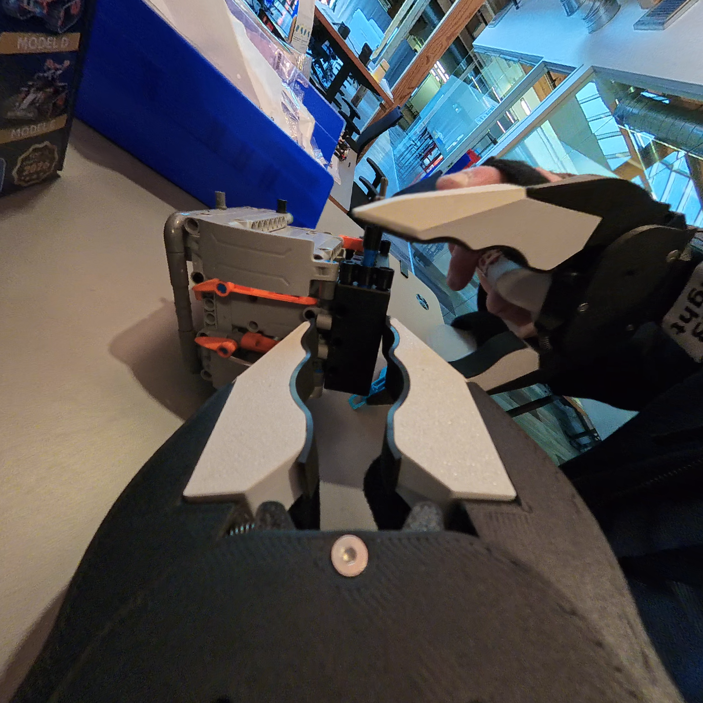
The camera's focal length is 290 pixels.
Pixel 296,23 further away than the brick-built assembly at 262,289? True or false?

true

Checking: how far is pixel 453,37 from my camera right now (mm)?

around 2793 millimeters

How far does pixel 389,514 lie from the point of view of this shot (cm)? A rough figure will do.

around 23 centimeters

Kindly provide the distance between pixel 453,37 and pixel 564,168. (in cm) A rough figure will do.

around 203 centimeters

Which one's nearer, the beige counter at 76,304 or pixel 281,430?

pixel 281,430

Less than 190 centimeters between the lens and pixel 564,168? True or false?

false

